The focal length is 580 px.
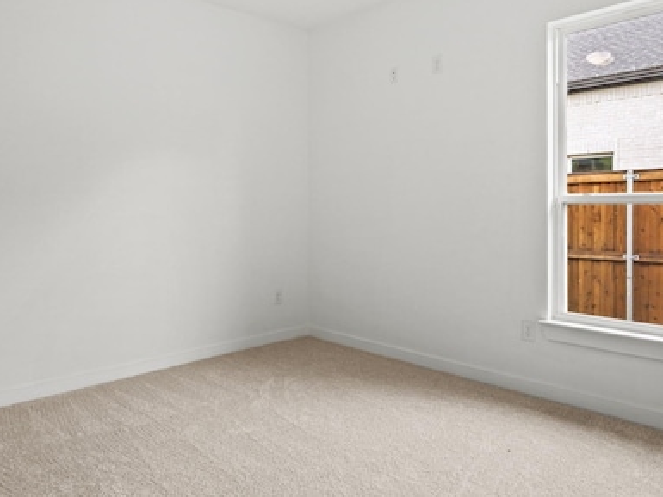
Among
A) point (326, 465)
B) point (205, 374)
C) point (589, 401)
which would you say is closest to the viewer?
point (326, 465)

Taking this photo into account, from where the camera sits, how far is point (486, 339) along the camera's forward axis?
3579 mm

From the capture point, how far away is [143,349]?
382 centimetres

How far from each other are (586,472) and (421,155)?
217cm

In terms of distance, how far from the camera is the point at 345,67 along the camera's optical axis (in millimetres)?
4374

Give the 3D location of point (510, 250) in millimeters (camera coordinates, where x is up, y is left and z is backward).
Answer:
(-6, -1066, -3425)

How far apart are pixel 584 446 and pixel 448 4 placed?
269cm

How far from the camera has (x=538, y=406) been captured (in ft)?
10.4

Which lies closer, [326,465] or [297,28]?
[326,465]

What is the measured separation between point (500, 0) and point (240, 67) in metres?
1.91

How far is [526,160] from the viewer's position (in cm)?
332

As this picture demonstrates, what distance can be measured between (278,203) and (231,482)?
2.57 metres

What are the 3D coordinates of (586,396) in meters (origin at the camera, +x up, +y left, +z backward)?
(-0.79, -1.37, -3.12)

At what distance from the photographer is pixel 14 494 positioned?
7.39 feet

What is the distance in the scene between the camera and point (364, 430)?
286 centimetres

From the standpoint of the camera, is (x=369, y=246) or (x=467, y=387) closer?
(x=467, y=387)

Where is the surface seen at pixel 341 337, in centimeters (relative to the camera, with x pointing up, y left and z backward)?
(-69, -8, -455)

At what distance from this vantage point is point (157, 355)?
3882 mm

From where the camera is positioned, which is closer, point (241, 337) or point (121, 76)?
point (121, 76)

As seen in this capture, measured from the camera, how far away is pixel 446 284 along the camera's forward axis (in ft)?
12.4

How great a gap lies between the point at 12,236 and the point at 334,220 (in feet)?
7.40

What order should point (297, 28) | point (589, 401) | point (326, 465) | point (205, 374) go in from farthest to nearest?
point (297, 28) → point (205, 374) → point (589, 401) → point (326, 465)

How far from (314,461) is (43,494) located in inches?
41.8
